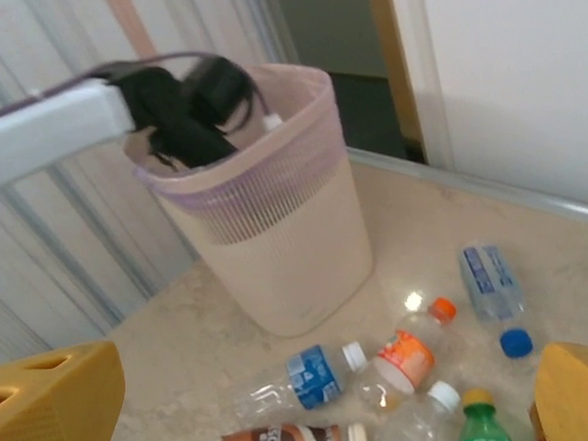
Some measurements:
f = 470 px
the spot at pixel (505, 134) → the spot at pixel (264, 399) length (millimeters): 566
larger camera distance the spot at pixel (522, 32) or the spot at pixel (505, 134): spot at pixel (505, 134)
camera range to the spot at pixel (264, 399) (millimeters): 603
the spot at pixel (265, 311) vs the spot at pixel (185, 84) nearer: spot at pixel (185, 84)
